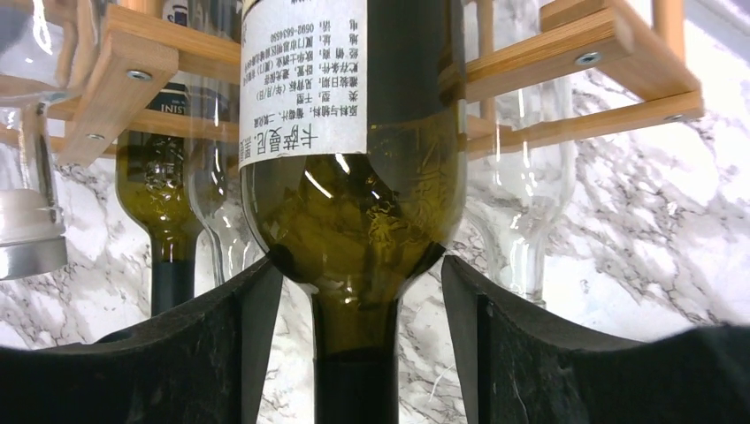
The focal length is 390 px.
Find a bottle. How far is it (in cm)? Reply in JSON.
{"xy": [352, 88], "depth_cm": 9.5}
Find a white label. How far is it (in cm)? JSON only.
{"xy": [303, 94], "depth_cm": 9.6}
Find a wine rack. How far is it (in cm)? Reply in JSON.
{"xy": [597, 35], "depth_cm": 11.3}
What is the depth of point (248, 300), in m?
0.11
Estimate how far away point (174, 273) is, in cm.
27.0
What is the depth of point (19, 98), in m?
0.15
